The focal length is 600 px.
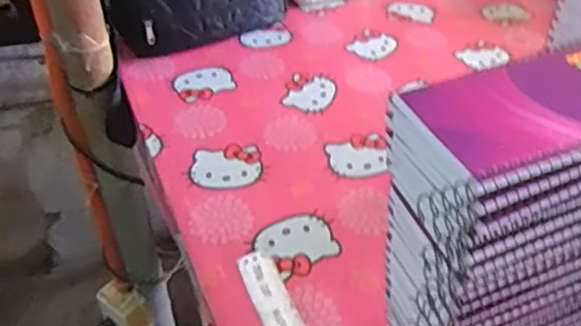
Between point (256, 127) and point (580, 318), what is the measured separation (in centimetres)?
46.4

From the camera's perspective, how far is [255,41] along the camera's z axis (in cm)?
91.7

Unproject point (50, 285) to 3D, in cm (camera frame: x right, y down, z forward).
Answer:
(-59.6, 30.8, 164.5)

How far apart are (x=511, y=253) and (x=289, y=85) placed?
0.546 meters

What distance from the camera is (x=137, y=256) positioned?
1033mm

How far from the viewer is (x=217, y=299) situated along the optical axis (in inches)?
22.27

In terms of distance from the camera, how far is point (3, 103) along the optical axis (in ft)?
7.420

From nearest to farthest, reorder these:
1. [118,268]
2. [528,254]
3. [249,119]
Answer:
[528,254] → [249,119] → [118,268]

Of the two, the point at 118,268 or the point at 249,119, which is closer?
the point at 249,119

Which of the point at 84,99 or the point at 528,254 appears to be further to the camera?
the point at 84,99

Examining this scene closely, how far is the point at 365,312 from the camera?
53.2 cm

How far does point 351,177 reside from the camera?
67.6 centimetres

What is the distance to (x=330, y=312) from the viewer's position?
0.540 metres

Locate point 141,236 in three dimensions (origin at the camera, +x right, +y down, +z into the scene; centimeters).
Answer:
(-23.3, 11.7, 101.7)

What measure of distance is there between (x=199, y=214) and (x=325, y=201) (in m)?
0.131

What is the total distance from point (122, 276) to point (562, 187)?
2.893 feet

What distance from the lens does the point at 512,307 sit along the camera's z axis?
1.111 feet

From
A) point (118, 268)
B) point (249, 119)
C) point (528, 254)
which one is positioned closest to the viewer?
point (528, 254)

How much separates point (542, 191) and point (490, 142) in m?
0.035

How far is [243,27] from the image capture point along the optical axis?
912 mm

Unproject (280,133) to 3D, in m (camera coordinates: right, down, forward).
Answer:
(-0.008, -0.037, 0.740)

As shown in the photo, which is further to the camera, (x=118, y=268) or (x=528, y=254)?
(x=118, y=268)

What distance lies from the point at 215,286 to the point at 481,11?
2.223 ft
